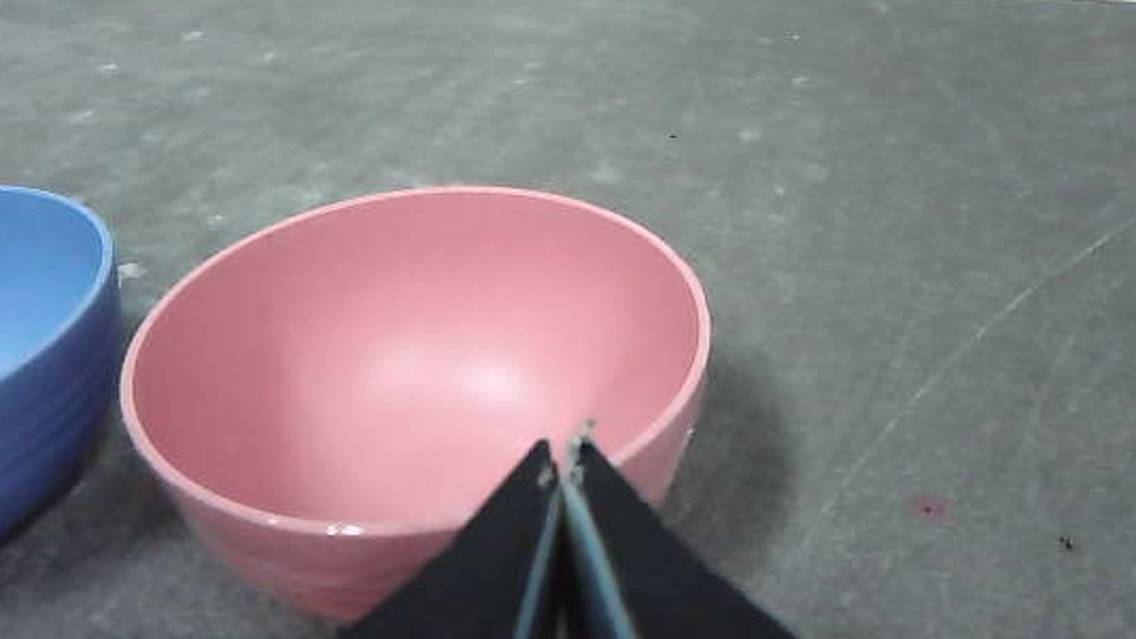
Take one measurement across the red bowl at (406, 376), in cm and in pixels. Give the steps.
True size ≈ 14.2 cm
Edges: (162, 480), (695, 274)
Size in the image = √((695 − 162)² + (480 − 274)²) = 571 px
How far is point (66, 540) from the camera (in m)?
0.29
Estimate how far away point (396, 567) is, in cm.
19.8
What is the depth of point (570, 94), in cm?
57.3
